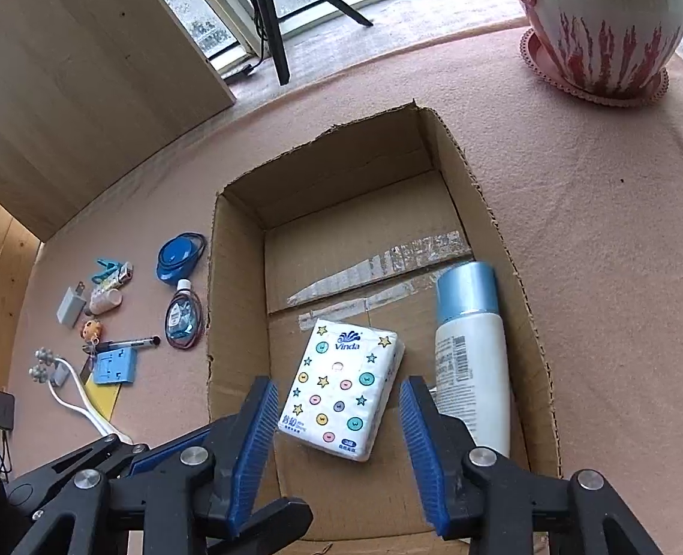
How far is the surface at (x=520, y=159) from me, looking through this camera? No need to be exact. Tell me briefly.
The depth of the surface at (x=520, y=159) is 244 millimetres.

Say the depth of the surface at (x=574, y=246). No need to be exact. Answer in a sentence.
The camera sees the surface at (x=574, y=246) at a depth of 205 millimetres.

From this vantage point, how far off is the surface at (x=72, y=358)? No need to be exact. Answer in a sentence.
Measured from the camera, the surface at (x=72, y=358) is 384 millimetres away.

Which of the two, the surface at (x=168, y=44) or the surface at (x=158, y=137), is further from the camera? Answer in a sentence.
Measured from the camera, the farther of the surface at (x=168, y=44) and the surface at (x=158, y=137) is the surface at (x=158, y=137).

the surface at (x=456, y=81) vs the surface at (x=193, y=495), which is further away
Answer in a sentence.
Depth comparison of the surface at (x=456, y=81) and the surface at (x=193, y=495): the farther is the surface at (x=456, y=81).

Distance between the surface at (x=193, y=495) and the surface at (x=158, y=137) please
No need to be exact. Answer in a sentence.
Measured in 3D, the distance from the surface at (x=193, y=495) to the surface at (x=158, y=137) is 538 millimetres.

